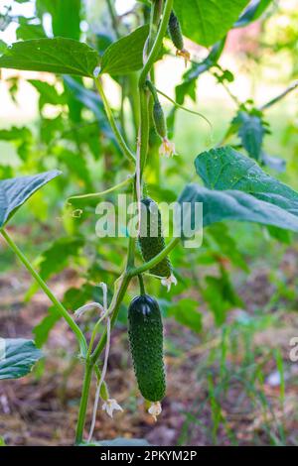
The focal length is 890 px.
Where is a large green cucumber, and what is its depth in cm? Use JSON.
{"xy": [147, 346], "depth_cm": 84.2}
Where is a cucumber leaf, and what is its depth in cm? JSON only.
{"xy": [125, 54], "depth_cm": 88.8}
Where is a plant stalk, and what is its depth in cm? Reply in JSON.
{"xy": [83, 402], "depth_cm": 87.9}
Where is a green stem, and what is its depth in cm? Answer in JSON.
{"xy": [113, 122], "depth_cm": 87.8}
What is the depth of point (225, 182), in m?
0.815
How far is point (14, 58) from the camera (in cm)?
87.6
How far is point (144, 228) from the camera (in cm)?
85.6
